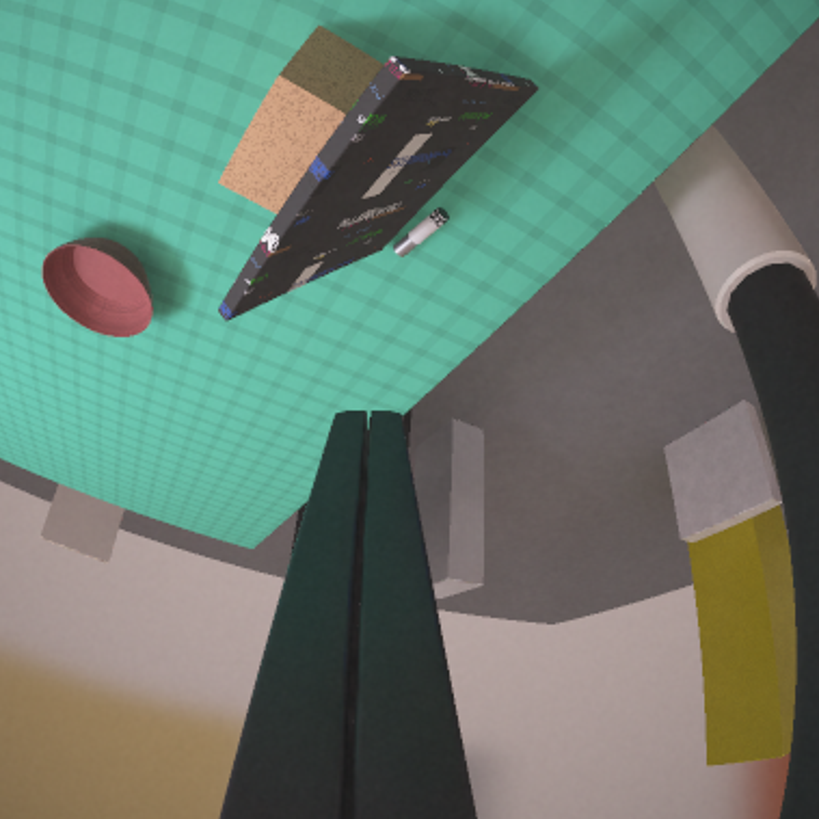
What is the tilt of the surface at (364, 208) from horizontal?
about 55 deg
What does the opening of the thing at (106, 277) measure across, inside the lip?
about 10.2 cm
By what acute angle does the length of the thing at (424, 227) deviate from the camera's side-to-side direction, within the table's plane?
about 49 deg
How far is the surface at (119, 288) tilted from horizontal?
about 1 deg
